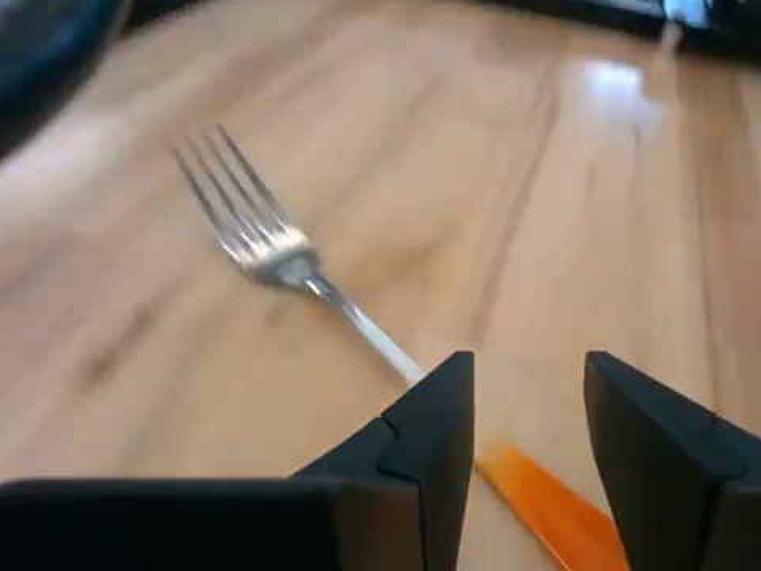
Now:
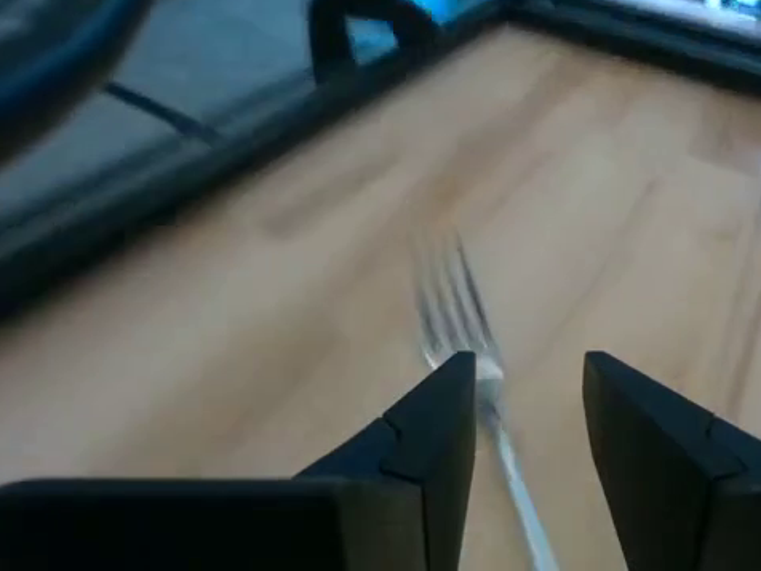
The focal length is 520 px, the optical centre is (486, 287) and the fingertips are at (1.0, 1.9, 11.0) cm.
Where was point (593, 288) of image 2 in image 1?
[374, 170]
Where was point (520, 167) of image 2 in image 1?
[300, 75]
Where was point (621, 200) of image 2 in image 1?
[402, 98]
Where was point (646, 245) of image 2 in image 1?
[426, 133]
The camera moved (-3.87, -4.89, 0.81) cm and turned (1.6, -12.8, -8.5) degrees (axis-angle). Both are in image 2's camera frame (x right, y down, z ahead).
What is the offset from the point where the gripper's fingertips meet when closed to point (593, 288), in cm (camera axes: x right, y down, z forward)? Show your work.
Same point in image 1: (374, 170)
Lens distortion: small
Without the rotation = (374, 170) rotated by (-1.6, 12.8, 8.5) degrees = (509, 181)
Shift in y = 181 - 288 = -107 px
Pixels from centre = 181 - 287 = -106 px
Depth = (focal length * move down - pixels from centre * move ahead) / shift = (520 * (-4.89) - (-106) * 0.81) / (-107) = (-2542.8 - (-85.86)) / (-107) = -2456.94 / (-107) = 23.0 cm
Right of the camera = (x - centre x) * depth / focal length = (593 - 486) * 23.0 / 520 = 4.7 cm
Down from the camera = (y - centre y) * depth / focal length = (288 - 287) * 23.0 / 520 = 0.0 cm
From the fingertips = (right, down, depth) - fingertips = (4.7, 0.0, 23.0) - (1.0, 1.9, 11.0) = (3.7, -1.9, 12.0) cm
Between the fingers? no
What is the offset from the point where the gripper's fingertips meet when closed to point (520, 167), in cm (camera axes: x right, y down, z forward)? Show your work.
Same point in image 1: (300, 75)
Lens distortion: small
Without the rotation = (300, 75) rotated by (-1.6, 12.8, 8.5) degrees = (454, 86)
Shift in y = 86 - 167 = -81 px
Pixels from centre = 86 - 287 = -201 px
Depth = (focal length * move down - pixels from centre * move ahead) / shift = (520 * (-4.89) - (-201) * 0.81) / (-81) = (-2542.8 - (-162.81)) / (-81) = -2379.99 / (-81) = 29.4 cm
Right of the camera = (x - centre x) * depth / focal length = (520 - 486) * 29.4 / 520 = 1.9 cm
Down from the camera = (y - centre y) * depth / focal length = (167 - 287) * 29.4 / 520 = -6.8 cm
From the fingertips = (right, down, depth) - fingertips = (1.9, -6.8, 29.4) - (1.0, 1.9, 11.0) = (0.9, -8.7, 18.4) cm
Between the fingers? no
